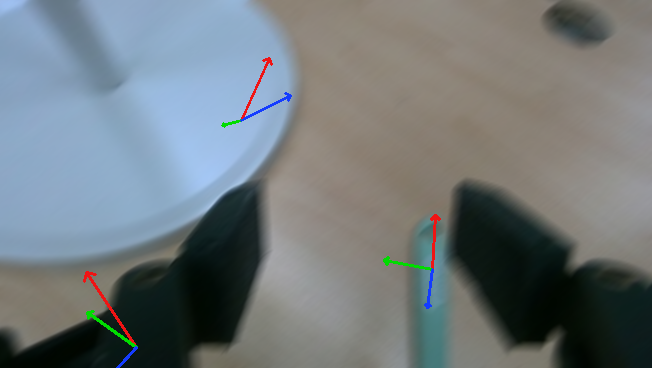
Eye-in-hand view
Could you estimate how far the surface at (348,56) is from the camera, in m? about 0.234 m
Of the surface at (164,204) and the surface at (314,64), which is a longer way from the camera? the surface at (314,64)
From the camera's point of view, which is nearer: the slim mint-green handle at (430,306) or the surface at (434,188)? the slim mint-green handle at (430,306)
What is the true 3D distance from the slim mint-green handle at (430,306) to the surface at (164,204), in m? about 0.130 m
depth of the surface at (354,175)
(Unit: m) about 0.190 m
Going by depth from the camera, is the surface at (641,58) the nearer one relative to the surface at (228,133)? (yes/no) no
